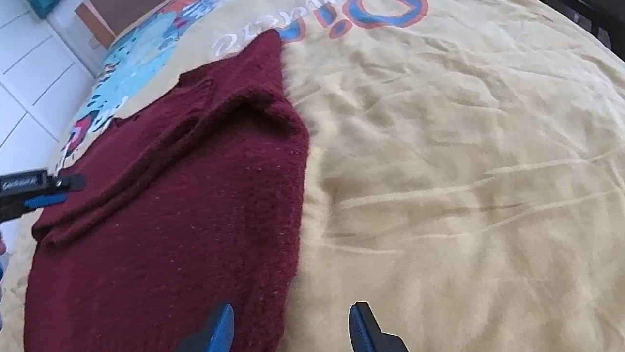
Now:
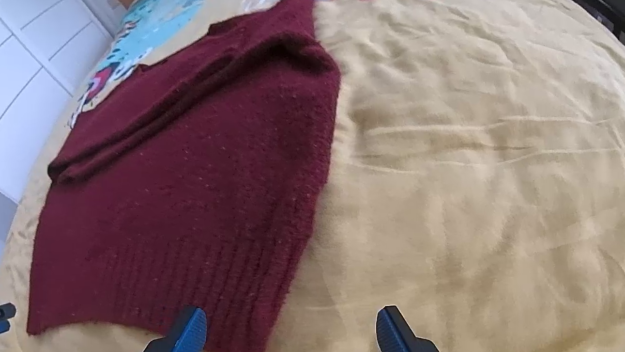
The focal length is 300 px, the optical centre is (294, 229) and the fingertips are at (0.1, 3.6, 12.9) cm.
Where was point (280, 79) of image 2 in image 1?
[245, 145]
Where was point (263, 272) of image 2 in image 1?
out of view
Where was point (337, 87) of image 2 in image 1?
[305, 154]
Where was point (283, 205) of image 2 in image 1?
[252, 304]
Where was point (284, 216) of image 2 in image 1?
[253, 315]
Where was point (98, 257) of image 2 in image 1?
[83, 335]
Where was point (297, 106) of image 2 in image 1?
[263, 182]
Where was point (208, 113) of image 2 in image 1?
[177, 183]
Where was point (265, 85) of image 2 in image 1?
[231, 152]
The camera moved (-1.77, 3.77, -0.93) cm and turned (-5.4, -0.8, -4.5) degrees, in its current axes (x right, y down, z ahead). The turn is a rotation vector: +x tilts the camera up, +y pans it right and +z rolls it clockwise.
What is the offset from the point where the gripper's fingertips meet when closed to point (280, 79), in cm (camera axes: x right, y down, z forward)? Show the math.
Same point in image 1: (245, 145)
Lens distortion: too large to triangulate
Depth by eye: about 24.1 cm
Right of the camera: about -1.3 cm
Down from the camera: about -13.3 cm
From the fingertips = (right, down, depth) - fingertips = (-1.3, -13.3, 24.1) - (0.1, 3.6, 12.9) = (-1.4, -16.9, 11.2) cm
If I closed now, would that point be between the fingertips? no
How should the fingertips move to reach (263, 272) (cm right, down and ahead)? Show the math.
Same point in image 1: out of view, so can't triangulate
Depth by eye: about 16.8 cm
Right of the camera = (x - centre x) * depth / focal length = (263 - 294) * 16.8 / 300 = -1.7 cm
Down from the camera = (y - centre y) * depth / focal length = (272 - 229) * 16.8 / 300 = 2.4 cm
From the fingertips = (right, down, depth) - fingertips = (-1.7, 2.4, 16.8) - (0.1, 3.6, 12.9) = (-1.8, -1.2, 3.9) cm
If I closed now, would that point be between the fingertips? no
